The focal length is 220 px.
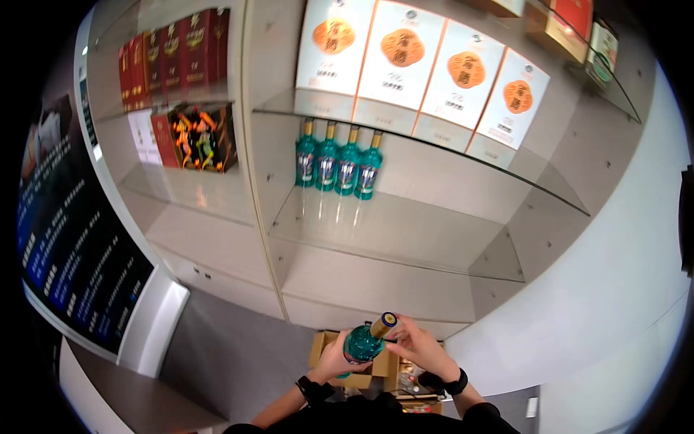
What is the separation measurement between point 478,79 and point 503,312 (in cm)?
95.8

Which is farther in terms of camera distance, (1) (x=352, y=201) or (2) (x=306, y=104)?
(1) (x=352, y=201)

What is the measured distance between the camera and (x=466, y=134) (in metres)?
0.575

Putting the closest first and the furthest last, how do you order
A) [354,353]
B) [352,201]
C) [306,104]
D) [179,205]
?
[354,353] < [306,104] < [352,201] < [179,205]

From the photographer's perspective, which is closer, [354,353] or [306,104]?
[354,353]

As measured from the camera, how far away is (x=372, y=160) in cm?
74.6

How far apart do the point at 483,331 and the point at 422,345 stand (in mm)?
868

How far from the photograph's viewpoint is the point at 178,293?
4.313 feet

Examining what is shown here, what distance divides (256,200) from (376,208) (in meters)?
0.537

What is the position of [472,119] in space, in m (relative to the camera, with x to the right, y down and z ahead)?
(0.332, -0.296, 0.536)

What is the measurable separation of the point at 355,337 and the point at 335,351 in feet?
0.192

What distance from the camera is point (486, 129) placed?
54.4cm

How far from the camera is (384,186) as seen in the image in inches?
34.94

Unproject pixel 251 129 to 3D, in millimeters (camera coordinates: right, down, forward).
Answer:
(-225, -191, 399)

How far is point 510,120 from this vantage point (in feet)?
1.684

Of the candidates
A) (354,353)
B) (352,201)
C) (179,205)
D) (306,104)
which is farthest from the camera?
(179,205)

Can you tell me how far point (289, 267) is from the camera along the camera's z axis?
98.9cm

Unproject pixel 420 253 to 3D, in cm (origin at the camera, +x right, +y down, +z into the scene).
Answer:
(32.2, 17.0, 111.3)

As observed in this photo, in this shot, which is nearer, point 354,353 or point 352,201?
point 354,353

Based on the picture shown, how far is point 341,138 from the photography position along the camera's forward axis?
2.459 feet

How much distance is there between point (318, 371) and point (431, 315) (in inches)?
35.68

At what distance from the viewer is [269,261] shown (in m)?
0.763

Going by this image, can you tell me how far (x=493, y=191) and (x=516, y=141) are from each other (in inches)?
13.04
